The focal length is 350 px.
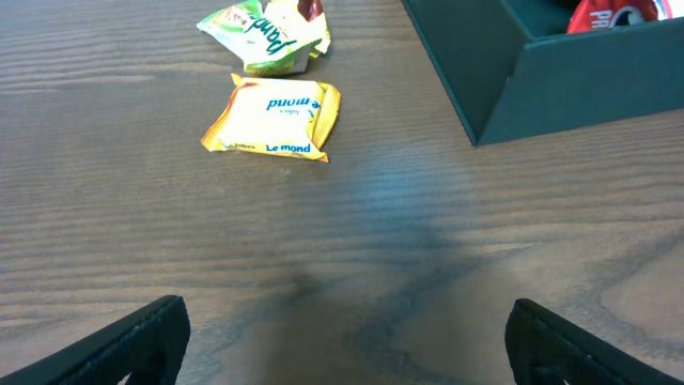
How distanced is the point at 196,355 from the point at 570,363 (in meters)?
0.164

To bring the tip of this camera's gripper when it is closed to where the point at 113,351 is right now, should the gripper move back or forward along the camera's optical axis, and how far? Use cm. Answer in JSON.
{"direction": "back", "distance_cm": 2.8}

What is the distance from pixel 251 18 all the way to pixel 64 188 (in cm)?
17.2

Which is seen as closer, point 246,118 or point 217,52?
point 246,118

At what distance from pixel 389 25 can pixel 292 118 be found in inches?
5.85

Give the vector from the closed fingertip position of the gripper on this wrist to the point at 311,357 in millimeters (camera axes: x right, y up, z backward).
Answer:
(-15, -47, -74)

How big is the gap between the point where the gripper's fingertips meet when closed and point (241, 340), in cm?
10.3

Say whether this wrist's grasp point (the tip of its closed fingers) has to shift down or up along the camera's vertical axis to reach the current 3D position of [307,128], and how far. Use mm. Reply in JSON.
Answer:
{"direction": "up", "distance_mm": 73}

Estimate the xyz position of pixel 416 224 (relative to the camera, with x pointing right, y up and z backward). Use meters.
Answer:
(0.042, -0.018, -0.204)

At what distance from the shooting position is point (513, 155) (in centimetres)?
22.6

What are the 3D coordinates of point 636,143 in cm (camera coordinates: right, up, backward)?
(19.3, 3.2, -22.7)

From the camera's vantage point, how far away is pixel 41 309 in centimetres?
18.5

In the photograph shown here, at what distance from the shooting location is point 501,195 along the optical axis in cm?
21.1

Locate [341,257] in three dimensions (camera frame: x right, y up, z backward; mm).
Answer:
(-2, -36, -195)

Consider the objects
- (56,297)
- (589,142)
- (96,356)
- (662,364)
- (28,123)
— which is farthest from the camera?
(28,123)

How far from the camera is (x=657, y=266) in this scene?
0.610 feet

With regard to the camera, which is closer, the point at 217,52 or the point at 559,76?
the point at 559,76

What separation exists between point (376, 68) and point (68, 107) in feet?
0.782

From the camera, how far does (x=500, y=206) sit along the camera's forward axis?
0.681 ft

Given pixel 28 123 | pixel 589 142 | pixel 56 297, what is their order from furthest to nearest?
pixel 28 123 > pixel 589 142 > pixel 56 297

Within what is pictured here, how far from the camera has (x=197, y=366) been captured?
0.169 m

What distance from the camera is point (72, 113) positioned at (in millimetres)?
259

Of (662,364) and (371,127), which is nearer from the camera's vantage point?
(662,364)

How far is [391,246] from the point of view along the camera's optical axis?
0.647 ft

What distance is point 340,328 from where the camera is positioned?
0.576ft
